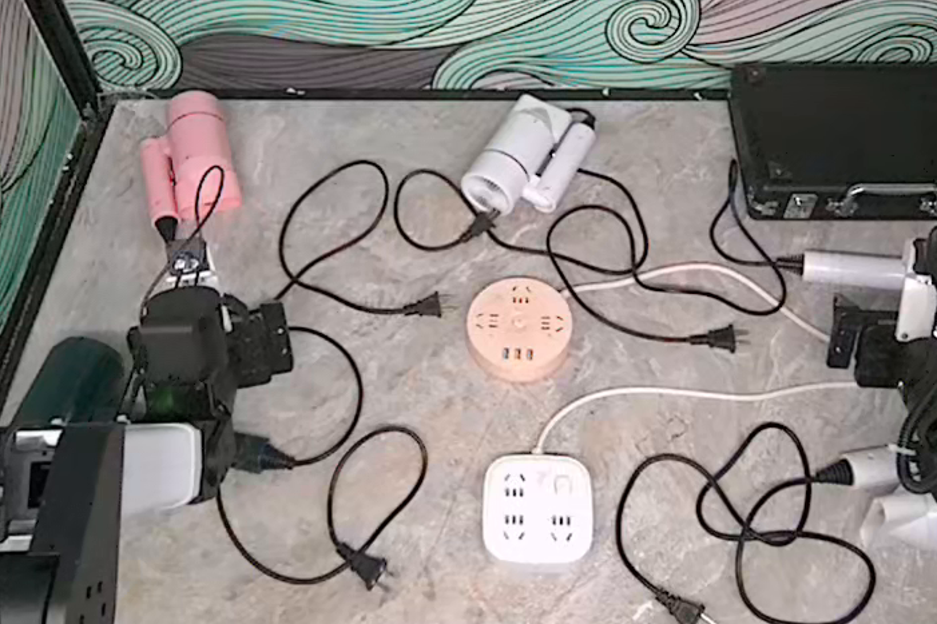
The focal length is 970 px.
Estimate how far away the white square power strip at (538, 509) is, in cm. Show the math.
Edges: (481, 509), (595, 509)
True size ≈ 10.1 cm
Apparent size = 595 - 481 = 114 px
Depth = focal length * true size / apparent size = 970 * 10.1 / 114 = 85.9 cm
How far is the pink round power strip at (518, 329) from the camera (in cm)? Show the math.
Edges: (481, 366), (555, 292)
True size ≈ 10.9 cm
Apparent size = sqrt((555 - 481)^2 + (366 - 292)^2) = 105 px
Depth = focal length * true size / apparent size = 970 * 10.9 / 105 = 100.7 cm
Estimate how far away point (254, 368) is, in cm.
88.0
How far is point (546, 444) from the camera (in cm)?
92.3
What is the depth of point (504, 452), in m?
0.920
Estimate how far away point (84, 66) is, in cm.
121.7
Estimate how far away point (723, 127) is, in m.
1.204
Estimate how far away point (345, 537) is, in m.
0.878
